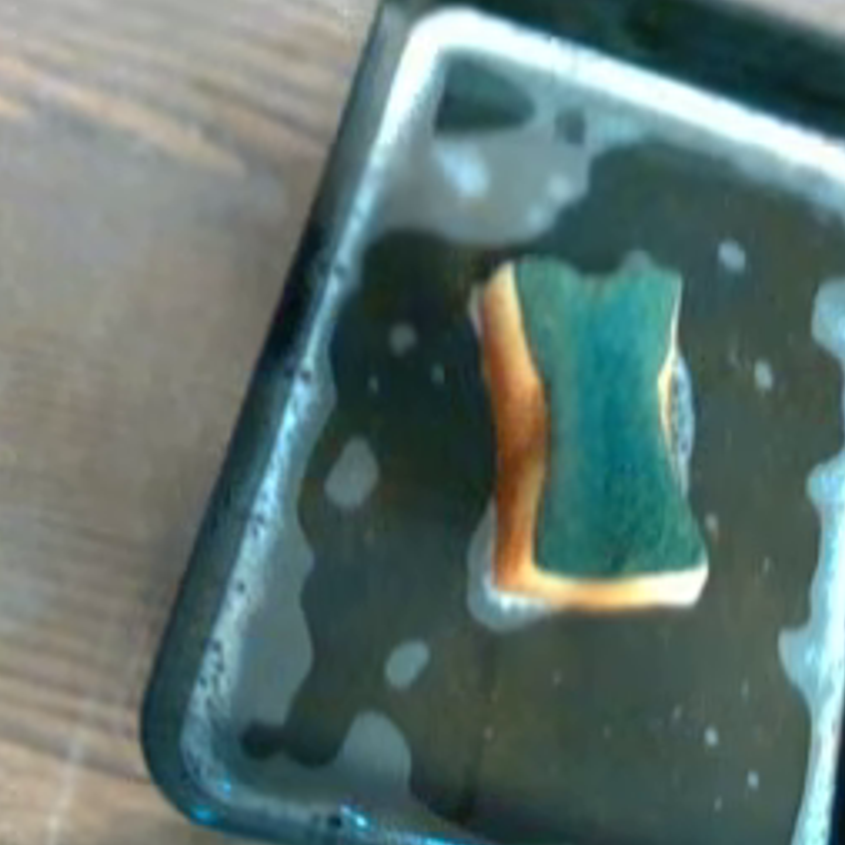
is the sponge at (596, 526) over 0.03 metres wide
Yep
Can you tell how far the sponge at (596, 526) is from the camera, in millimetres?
277
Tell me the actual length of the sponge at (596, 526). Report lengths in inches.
3.6
